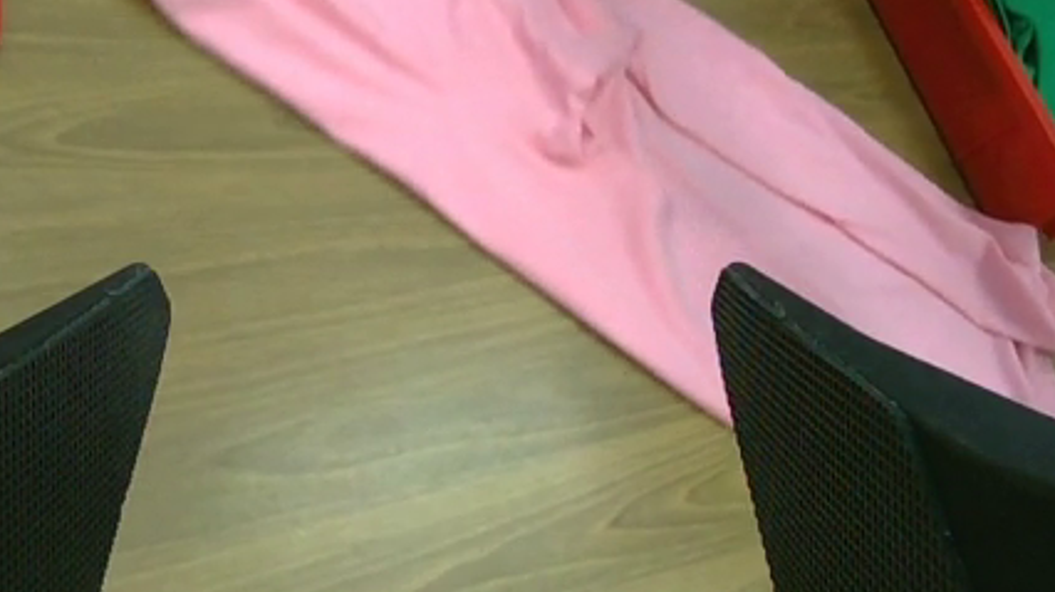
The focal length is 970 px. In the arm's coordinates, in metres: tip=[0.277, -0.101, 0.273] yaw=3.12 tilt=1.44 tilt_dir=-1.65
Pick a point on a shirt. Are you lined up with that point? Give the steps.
Shirt: at (496, 55)
Where the gripper would land if lowered vertically: (158, 558)
Gap right in the image ≈ 0.133 m
Gap up in the image ≈ 0.265 m
Image right, in the arm's axes = (cos(yaw), sin(yaw)) = (cos(3.12), sin(3.12)) = (-1.000, 0.022)
Image up, in the arm's axes = (-sin(yaw), cos(yaw)) = (-0.022, -1.000)
Move = gap right × image right + gap up × image up = 0.133 × (-1.000, 0.022) + 0.265 × (-0.022, -1.000) = (-0.139, -0.262) m
Target = tip + move = (0.277, -0.101) + (-0.139, -0.262) = (0.138, -0.363) m
Length of the move = √((-0.139)² + (-0.262)²) = 0.297 m
Lined up (within 0.02 m)? 0.297 ≥ 0.02, so no
